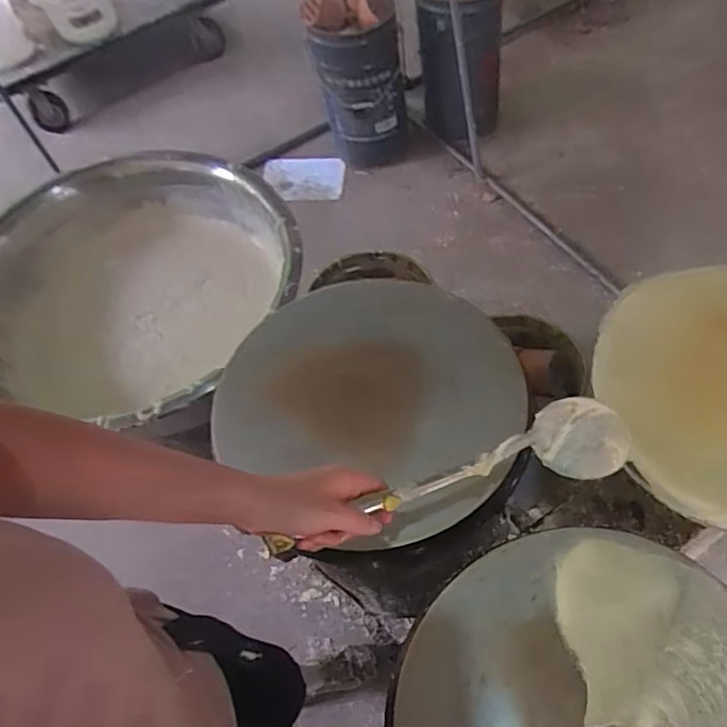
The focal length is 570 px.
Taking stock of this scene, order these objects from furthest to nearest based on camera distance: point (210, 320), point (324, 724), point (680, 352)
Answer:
point (324, 724)
point (210, 320)
point (680, 352)

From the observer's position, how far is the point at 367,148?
2289 mm

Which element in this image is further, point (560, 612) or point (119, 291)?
point (119, 291)

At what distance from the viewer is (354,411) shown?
2.439 ft

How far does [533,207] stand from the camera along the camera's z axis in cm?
213.4

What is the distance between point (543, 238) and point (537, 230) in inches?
2.11

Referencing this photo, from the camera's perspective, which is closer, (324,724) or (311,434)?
(311,434)

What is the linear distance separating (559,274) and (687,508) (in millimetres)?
1394

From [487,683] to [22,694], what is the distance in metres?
0.413

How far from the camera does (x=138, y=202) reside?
3.972ft

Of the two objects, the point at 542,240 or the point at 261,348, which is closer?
the point at 261,348

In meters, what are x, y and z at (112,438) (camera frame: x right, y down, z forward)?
(-0.175, 0.061, 0.446)

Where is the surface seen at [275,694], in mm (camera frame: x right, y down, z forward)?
(-160, 611, 990)

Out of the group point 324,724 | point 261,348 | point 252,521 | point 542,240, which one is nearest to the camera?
point 252,521

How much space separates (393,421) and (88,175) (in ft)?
2.625

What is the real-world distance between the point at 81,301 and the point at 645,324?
932 millimetres

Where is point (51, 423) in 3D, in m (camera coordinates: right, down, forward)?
(-0.211, 0.049, 0.440)

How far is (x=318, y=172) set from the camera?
7.594 ft

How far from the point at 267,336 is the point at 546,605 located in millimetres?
499

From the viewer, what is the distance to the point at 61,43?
233.1 cm

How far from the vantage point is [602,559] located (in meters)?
0.545

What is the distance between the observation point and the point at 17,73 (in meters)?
2.428

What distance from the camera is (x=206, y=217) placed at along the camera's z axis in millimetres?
1189
